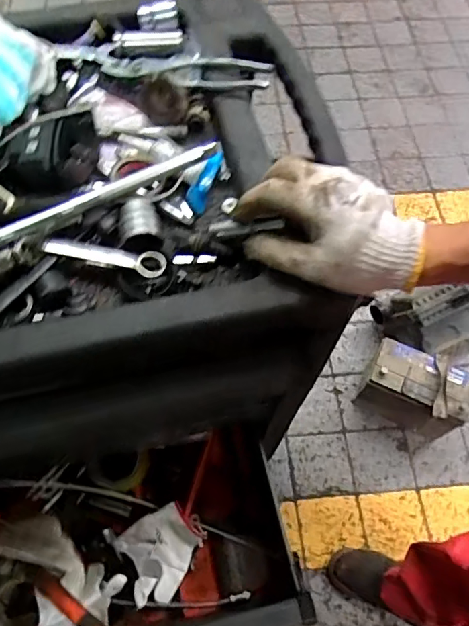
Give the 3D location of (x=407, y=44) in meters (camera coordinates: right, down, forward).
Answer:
(0.730, -1.133, 2.134)

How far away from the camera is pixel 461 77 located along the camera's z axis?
79.59 inches

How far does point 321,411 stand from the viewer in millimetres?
1408

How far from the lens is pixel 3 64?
0.497 meters

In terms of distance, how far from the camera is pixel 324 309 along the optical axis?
0.464 meters

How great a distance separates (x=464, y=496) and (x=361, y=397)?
1.126ft

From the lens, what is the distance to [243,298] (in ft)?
1.488

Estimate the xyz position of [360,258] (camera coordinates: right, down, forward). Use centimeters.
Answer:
(10.3, -4.5, 42.1)

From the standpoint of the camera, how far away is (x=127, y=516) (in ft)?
2.924

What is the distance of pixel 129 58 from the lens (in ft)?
1.934

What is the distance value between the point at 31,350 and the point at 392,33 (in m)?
2.258

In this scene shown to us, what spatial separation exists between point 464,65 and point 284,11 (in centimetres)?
78.5

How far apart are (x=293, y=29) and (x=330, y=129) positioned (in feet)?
6.090

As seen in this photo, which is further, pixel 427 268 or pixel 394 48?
pixel 394 48

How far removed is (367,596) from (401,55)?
1958 mm

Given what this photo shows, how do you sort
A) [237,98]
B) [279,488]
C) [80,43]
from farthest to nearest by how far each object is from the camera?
1. [279,488]
2. [80,43]
3. [237,98]

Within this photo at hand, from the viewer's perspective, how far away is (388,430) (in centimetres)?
139.2

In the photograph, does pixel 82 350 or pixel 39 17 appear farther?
pixel 39 17

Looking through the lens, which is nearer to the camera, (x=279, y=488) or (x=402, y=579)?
(x=402, y=579)

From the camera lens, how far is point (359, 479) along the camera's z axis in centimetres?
133.8

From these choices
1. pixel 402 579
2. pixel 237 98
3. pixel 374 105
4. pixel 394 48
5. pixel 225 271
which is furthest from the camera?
pixel 394 48

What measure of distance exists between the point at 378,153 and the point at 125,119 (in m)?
1.435

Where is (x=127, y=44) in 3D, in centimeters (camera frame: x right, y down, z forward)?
(-12.8, -31.9, 58.9)
